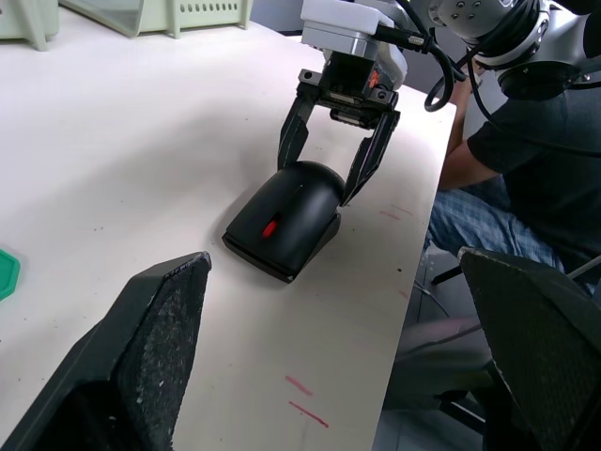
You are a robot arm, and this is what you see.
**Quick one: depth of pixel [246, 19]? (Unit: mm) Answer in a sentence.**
It's roughly 694 millimetres from the lens.

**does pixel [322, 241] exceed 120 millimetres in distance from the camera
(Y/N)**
Y

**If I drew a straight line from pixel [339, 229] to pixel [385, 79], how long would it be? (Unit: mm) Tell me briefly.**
approx 116 millimetres

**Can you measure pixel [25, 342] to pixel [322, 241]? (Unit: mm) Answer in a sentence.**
The distance is about 177 millimetres.

